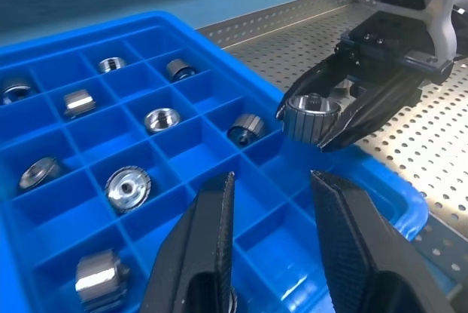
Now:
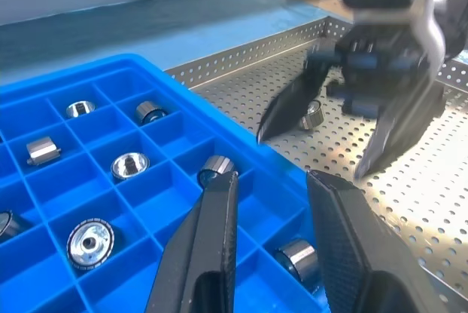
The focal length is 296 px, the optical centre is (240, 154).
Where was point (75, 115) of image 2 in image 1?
[108, 70]
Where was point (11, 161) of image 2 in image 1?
[50, 111]
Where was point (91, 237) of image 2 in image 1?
[128, 184]
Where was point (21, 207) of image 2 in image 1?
[62, 152]
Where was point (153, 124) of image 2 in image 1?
[184, 81]
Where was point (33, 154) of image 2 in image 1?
[70, 105]
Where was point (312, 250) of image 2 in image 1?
hidden
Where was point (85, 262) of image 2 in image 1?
[122, 206]
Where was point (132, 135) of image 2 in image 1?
[163, 91]
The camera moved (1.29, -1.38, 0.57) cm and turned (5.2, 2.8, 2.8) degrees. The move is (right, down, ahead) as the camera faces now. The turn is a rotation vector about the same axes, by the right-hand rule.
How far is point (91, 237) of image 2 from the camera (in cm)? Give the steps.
Match in image 1: (128, 184)
Lens distortion: small
With the camera's turn undone = (128, 184) rotated by (-5.2, -2.8, -2.8) degrees = (112, 218)
Disparity in x = 112 - 91 = 21 px
Pixels from centre = 112 - 240 = -128 px
Depth = (focal length * move right - pixels from centre * move ahead) / disparity = (296 * 1.29 - (-128) * 0.57) / 21 = (381.84 - (-72.96)) / 21 = 454.8 / 21 = 21.7 cm
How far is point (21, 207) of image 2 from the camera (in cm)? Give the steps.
Match in image 1: (62, 152)
Lens distortion: small
With the camera's turn undone = (62, 152) rotated by (-5.2, -2.8, -2.8) degrees = (42, 189)
Disparity in x = 42 - 21 = 21 px
Pixels from centre = 42 - 240 = -198 px
Depth = (focal length * move right - pixels from centre * move ahead) / disparity = (296 * 1.29 - (-198) * 0.57) / 21 = (381.84 - (-112.86)) / 21 = 494.7 / 21 = 23.6 cm
